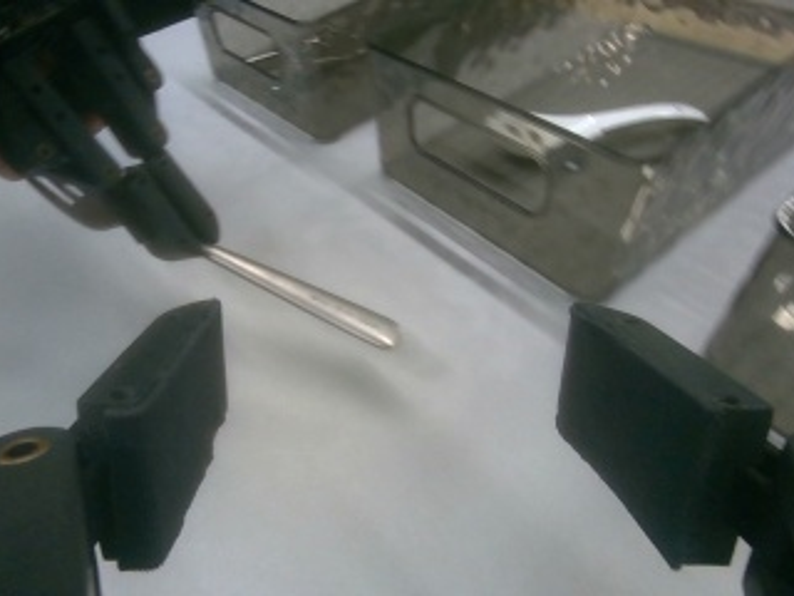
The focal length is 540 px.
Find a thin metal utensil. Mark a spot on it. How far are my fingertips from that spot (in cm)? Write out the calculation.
Where the fingertips would meet: pixel (387, 329), depth ≈ 11.2 cm
Thin metal utensil: pixel (328, 306), depth ≈ 22.0 cm
Ahead = object depth - fingertip depth = 22.0 - 11.2 = 10.8 cm
Right of the fingertips ≈ -1.5 cm
Down from the fingertips ≈ -0.3 cm
Total distance = √(ahead² + right² + down²) = √(10.8² + (-1.5)² + (-0.3)²) = 10.9 cm
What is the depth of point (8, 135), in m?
0.170
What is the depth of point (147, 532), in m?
0.069
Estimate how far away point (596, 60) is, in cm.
37.5
